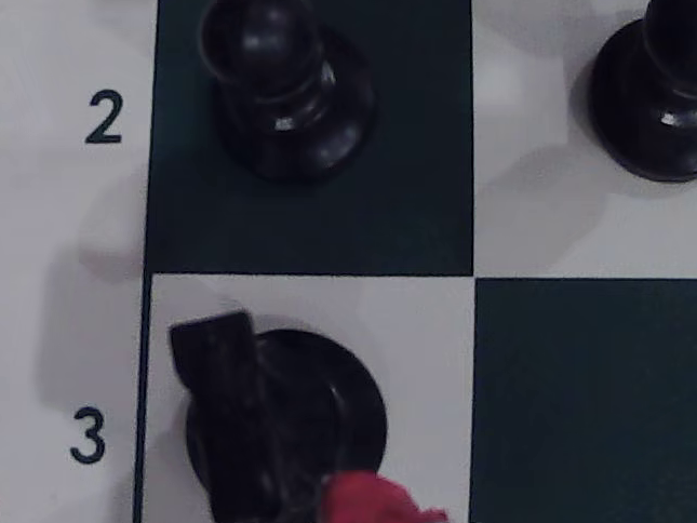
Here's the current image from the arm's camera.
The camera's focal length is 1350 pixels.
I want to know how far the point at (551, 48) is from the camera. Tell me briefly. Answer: Roughly 0.150 metres from the viewpoint.
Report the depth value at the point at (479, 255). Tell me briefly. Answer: Close to 0.148 metres.
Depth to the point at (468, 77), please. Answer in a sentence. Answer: It's about 0.151 metres away.
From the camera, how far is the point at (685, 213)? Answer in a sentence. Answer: That's 0.145 metres.
